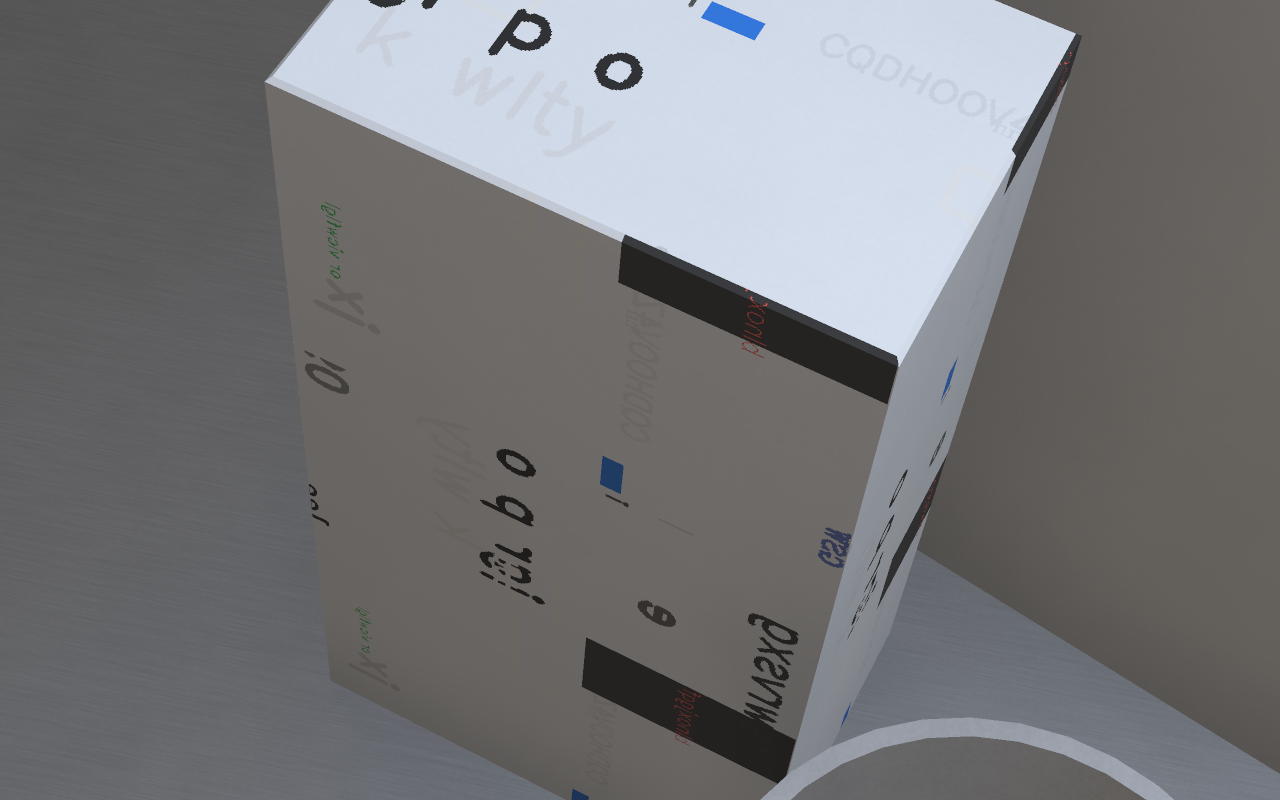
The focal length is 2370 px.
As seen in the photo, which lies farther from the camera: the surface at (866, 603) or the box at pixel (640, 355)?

surface at (866, 603)

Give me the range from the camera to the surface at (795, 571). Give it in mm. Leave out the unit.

346

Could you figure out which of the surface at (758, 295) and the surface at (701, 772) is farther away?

surface at (701, 772)

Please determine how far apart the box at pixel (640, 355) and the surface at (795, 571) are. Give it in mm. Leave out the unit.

46

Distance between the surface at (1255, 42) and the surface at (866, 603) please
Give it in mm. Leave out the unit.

116

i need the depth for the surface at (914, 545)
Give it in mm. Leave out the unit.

440

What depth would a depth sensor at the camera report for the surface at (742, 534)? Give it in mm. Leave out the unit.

345

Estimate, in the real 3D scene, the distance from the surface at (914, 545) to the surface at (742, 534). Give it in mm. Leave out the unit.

101

